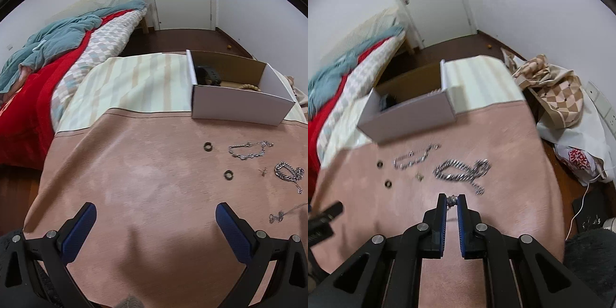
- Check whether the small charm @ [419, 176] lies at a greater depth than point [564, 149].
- no
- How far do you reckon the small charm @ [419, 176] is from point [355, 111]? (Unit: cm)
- In the real scene, the small charm @ [419, 176] and point [355, 111] are separated by 39.6 cm, point to point.
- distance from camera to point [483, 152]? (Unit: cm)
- Along the camera's viewing axis, point [483, 152] is 21.4 cm out.
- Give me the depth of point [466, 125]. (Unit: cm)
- Point [466, 125] is at a depth of 24.6 cm.
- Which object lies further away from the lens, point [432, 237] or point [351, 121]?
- Comparing how far point [432, 237] and point [351, 121] are from the camera, the farther is point [351, 121].
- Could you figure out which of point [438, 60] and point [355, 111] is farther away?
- Of point [438, 60] and point [355, 111], the more distant from the viewpoint is point [438, 60].
